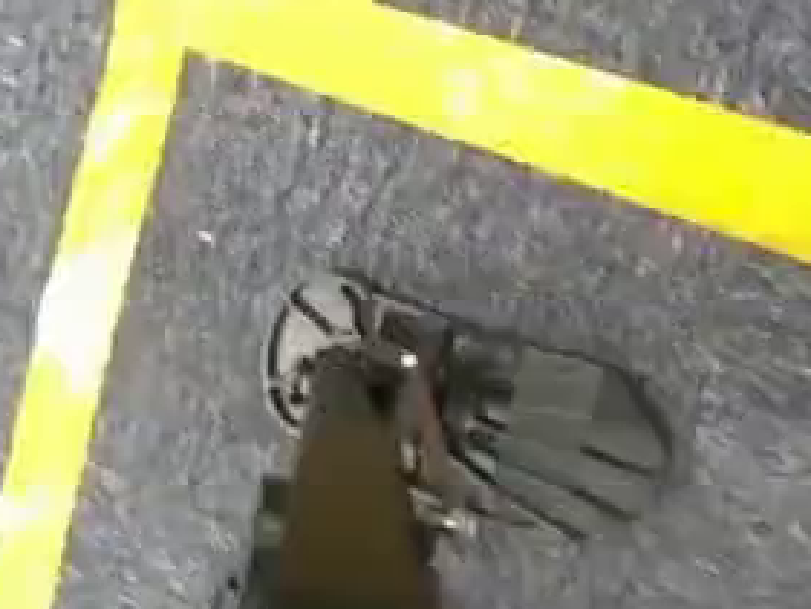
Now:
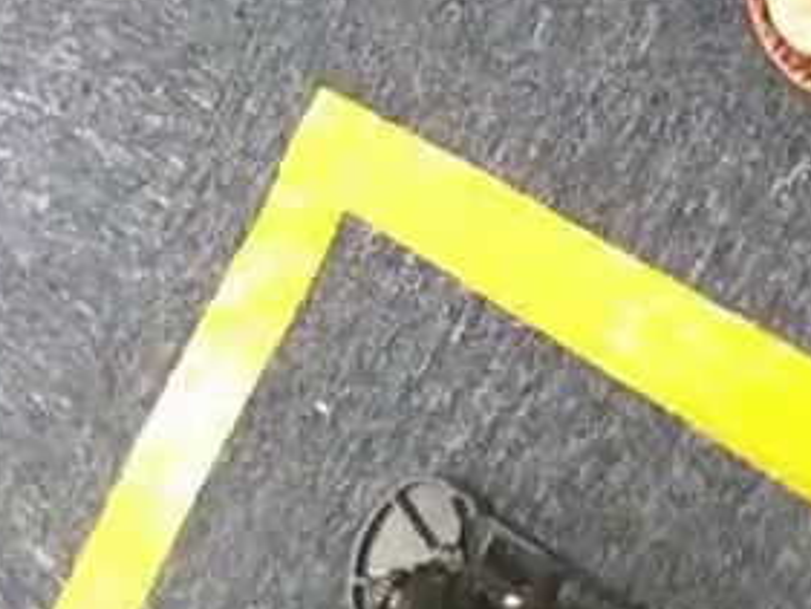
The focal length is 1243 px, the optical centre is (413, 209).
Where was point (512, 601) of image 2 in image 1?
[409, 361]
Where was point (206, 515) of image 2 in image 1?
[123, 362]
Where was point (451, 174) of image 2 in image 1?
out of view
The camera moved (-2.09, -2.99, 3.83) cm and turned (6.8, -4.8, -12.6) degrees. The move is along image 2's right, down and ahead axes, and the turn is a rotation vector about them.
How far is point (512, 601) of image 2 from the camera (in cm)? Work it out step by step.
Same point in image 1: (409, 361)
Lens distortion: small
Without the rotation = (409, 361) rotated by (-6.8, 4.8, 12.6) degrees = (463, 520)
Parallax in y = 520 - 601 = -81 px
Pixels from centre = 520 - 209 = 311 px
Depth = (focal length × move down - pixels from centre × move ahead) / parallax = (1243 × (-2.99) - 311 × 3.83) / (-81) = (-3716.57 - 1191.13) / (-81) = -4907.7 / (-81) = 60.6 cm
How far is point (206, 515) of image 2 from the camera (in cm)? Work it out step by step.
Same point in image 1: (123, 362)
Lens distortion: small
Without the rotation = (123, 362) rotated by (-6.8, 4.8, 12.6) degrees = (183, 453)
Parallax in y = 453 - 515 = -62 px
Pixels from centre = 453 - 209 = 244 px
Depth = (focal length × move down - pixels from centre × move ahead) / parallax = (1243 × (-2.99) - 244 × 3.83) / (-62) = (-3716.57 - 934.52) / (-62) = -4651.09 / (-62) = 75.0 cm
